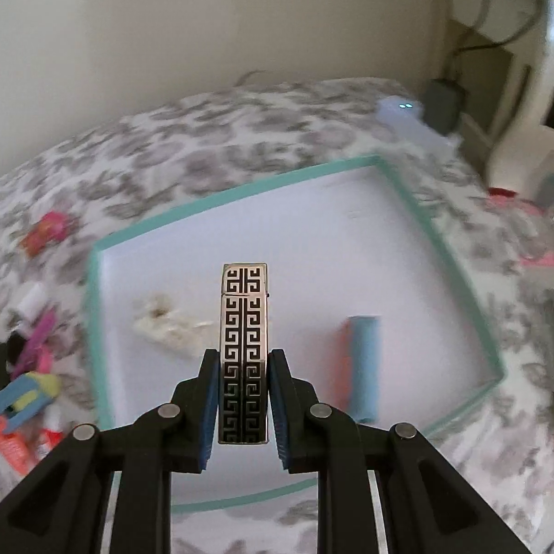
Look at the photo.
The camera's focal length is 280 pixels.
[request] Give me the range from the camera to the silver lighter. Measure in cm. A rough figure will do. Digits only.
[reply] 12
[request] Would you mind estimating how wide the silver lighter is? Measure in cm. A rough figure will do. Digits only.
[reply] 2
